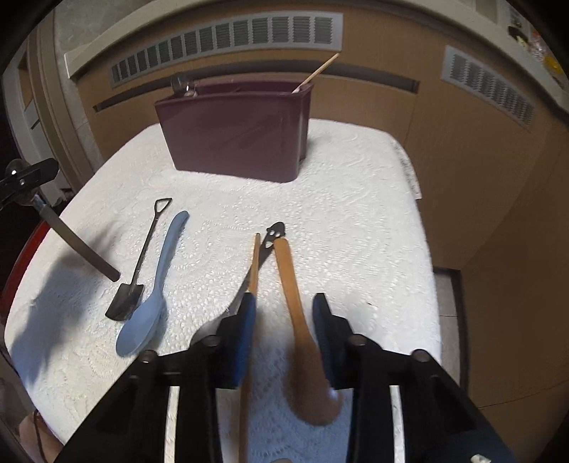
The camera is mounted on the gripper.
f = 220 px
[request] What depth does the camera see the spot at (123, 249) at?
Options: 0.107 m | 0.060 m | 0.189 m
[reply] 0.189 m
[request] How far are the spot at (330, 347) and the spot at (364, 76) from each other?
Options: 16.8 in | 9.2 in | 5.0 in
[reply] 16.8 in
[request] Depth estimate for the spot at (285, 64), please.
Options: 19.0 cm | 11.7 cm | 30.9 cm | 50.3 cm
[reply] 30.9 cm
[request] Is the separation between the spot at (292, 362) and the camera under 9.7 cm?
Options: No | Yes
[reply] No
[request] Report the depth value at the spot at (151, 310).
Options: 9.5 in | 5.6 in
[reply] 5.6 in
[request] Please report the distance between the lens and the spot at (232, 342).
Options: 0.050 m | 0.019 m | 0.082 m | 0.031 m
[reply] 0.082 m
